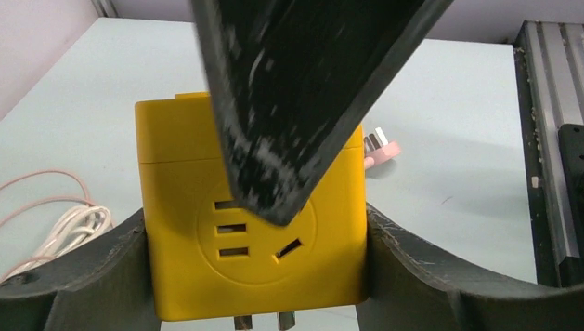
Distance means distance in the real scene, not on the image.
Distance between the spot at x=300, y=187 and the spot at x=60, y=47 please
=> 74.2 cm
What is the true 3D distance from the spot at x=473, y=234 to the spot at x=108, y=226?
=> 38.5 cm
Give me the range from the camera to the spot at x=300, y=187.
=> 7.8 cm
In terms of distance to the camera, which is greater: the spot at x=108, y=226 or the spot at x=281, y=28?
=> the spot at x=108, y=226
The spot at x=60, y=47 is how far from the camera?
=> 66.4 cm
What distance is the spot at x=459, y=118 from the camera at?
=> 50.3 cm
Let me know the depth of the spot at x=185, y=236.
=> 10.0 cm
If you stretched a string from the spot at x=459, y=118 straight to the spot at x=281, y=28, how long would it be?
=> 48.3 cm
